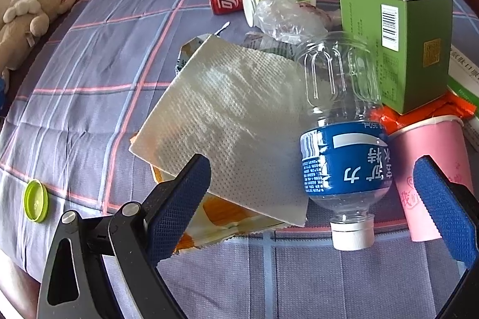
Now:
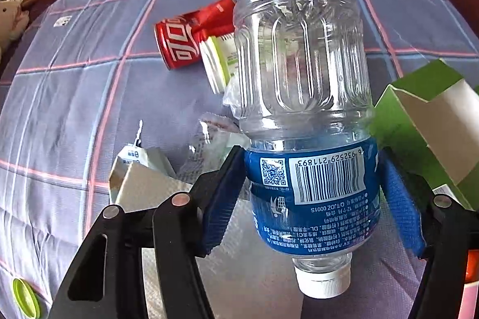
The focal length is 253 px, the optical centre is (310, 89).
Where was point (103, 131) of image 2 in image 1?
[156, 51]
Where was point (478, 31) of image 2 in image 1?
[478, 11]
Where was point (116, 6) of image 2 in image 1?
out of view
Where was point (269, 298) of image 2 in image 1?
[275, 128]
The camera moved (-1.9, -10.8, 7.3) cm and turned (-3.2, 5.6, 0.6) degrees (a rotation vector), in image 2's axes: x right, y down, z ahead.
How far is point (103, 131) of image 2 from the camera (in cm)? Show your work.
Same point in image 1: (156, 51)
Lens distortion: too large to triangulate
Estimated depth ≈ 19.6 cm
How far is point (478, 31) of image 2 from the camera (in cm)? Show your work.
Same point in image 1: (478, 11)
Lens distortion: too large to triangulate
Estimated depth ≈ 53.3 cm
